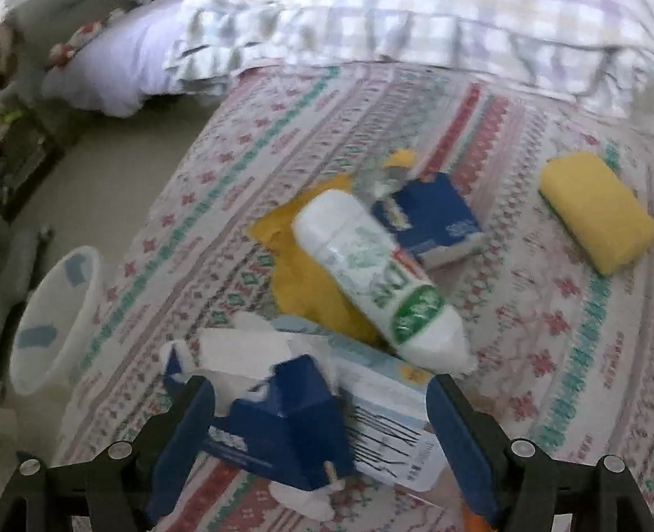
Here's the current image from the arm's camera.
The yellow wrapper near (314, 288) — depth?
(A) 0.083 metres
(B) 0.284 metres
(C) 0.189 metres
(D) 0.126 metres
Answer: (C) 0.189 metres
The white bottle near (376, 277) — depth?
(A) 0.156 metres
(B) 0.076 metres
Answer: (A) 0.156 metres
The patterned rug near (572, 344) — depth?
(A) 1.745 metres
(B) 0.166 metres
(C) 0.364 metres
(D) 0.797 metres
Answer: (B) 0.166 metres
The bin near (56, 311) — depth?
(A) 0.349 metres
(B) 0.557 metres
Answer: (A) 0.349 metres
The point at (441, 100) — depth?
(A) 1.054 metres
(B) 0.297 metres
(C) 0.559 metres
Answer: (B) 0.297 metres
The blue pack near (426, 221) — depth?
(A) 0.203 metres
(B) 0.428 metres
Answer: (A) 0.203 metres
